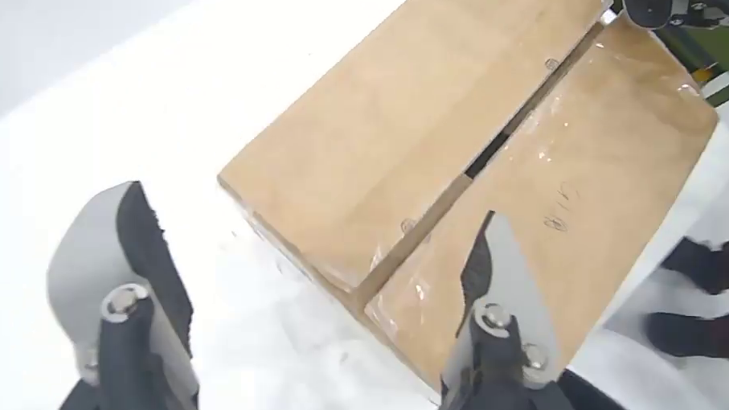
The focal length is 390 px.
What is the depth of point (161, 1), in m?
1.23
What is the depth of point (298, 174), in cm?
25.3
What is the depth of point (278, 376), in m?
0.38
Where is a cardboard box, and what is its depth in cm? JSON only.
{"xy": [375, 181], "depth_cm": 25.1}
